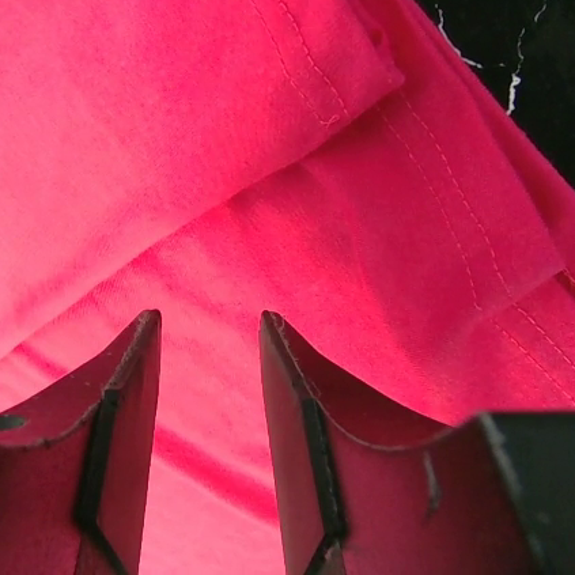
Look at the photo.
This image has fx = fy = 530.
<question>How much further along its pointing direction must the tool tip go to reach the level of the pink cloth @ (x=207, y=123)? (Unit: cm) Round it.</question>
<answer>5</answer>
